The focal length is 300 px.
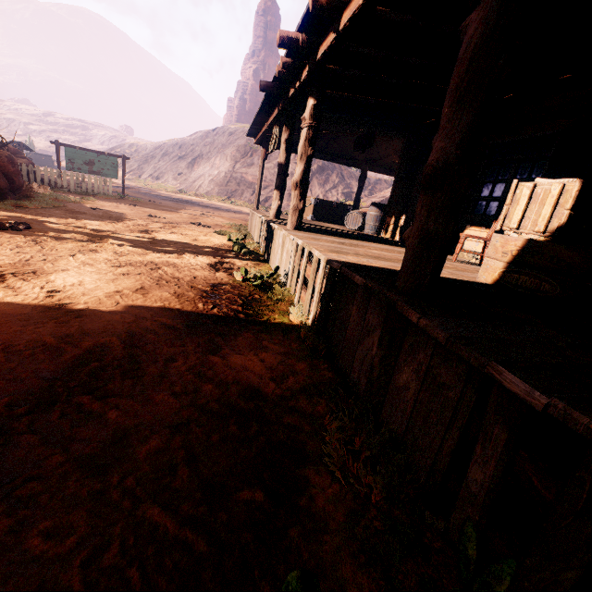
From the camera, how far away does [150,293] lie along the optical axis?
396cm

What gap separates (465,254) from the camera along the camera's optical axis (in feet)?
20.9

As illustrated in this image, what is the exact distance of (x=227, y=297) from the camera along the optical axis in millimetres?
4328

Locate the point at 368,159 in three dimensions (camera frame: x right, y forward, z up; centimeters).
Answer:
(303, 1234, 569)

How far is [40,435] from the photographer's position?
1.66 metres

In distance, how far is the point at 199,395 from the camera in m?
2.22

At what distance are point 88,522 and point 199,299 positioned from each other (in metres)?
2.98

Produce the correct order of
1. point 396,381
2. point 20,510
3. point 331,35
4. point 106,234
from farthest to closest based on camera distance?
point 106,234
point 331,35
point 396,381
point 20,510

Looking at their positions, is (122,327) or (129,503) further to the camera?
(122,327)

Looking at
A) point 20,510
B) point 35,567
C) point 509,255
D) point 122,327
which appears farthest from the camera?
point 509,255

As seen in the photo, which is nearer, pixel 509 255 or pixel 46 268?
pixel 509 255

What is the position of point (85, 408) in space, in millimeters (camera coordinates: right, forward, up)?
(-1352, 1902, -722)

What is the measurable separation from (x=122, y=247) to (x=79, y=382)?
480cm

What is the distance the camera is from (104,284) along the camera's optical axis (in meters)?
3.93

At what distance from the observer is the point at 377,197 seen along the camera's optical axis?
2847 cm

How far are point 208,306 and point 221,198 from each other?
132 feet

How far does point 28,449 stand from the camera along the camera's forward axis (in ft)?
5.15

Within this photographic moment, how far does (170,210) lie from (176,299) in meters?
13.2

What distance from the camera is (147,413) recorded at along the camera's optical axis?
1.97 metres

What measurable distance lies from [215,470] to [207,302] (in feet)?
8.75

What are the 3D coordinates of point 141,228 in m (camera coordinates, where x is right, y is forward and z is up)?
(-4.60, 8.84, 2.03)

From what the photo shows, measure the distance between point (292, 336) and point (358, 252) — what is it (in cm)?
156
